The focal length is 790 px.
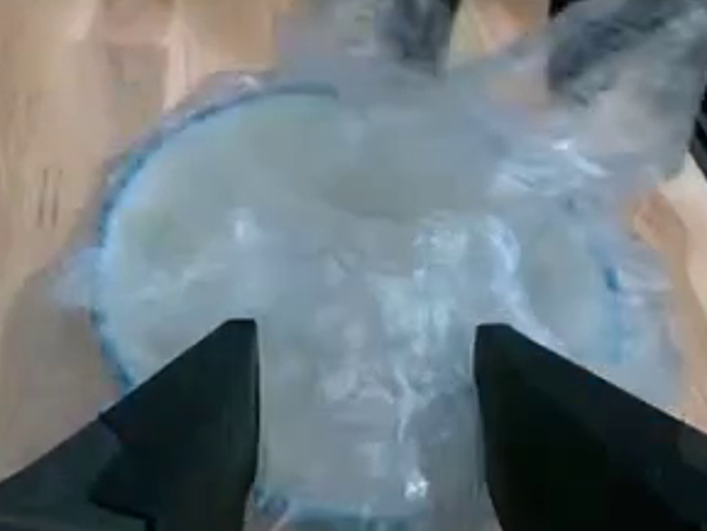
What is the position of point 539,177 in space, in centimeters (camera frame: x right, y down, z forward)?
(3.1, -1.5, 13.6)

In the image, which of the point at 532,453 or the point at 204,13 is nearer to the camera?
the point at 532,453

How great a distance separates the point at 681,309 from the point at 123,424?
0.765ft

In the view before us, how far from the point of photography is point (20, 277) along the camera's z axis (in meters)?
0.224

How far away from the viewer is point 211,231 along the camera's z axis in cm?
13.0

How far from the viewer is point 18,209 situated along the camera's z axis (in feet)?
0.789

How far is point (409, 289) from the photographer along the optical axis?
0.422ft

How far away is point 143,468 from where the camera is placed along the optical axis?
0.066 m

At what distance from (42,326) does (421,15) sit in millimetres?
143

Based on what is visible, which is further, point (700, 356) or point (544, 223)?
point (700, 356)

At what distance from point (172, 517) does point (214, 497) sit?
14 mm

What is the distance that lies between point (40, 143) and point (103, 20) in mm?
78

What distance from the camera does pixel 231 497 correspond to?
83mm

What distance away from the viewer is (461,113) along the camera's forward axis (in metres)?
0.136

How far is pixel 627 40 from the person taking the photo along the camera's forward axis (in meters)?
0.133

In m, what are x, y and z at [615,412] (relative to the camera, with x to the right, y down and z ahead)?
(0.025, 0.014, 0.080)

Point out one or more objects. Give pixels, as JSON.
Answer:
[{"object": "wrap", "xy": [397, 23]}]

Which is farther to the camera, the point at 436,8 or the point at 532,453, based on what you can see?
the point at 436,8
